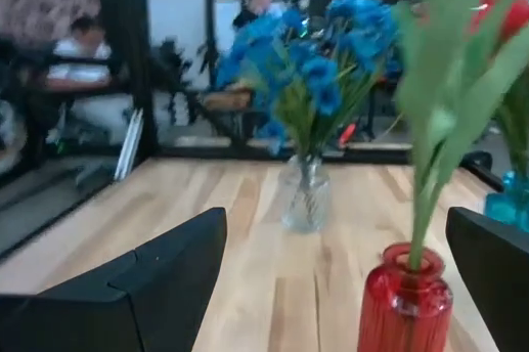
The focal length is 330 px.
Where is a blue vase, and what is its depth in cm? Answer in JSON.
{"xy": [516, 207], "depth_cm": 34.1}
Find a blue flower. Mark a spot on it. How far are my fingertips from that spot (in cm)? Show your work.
Where the fingertips would meet: pixel (346, 224), depth ≈ 10.9 cm
Blue flower: pixel (318, 69), depth ≈ 34.7 cm
Forward = object depth - fingertip depth = 34.7 - 10.9 = 23.8 cm
Right of the fingertips ≈ -0.6 cm
Down from the fingertips ≈ -12.1 cm
Total distance = √(forward² + right² + down²) = √(23.8² + (-0.6)² + (-12.1)²) = 26.7 cm
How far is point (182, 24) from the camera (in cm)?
326.4
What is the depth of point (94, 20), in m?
2.707
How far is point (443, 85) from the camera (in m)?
0.128
